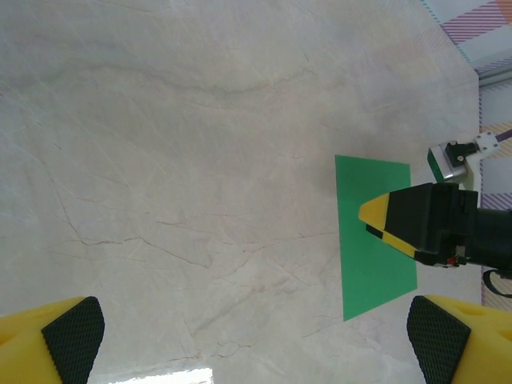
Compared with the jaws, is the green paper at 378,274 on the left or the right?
right
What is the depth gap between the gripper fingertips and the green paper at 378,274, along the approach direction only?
25.1 cm
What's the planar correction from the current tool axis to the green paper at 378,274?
right: 16.5 cm and down: 20.1 cm
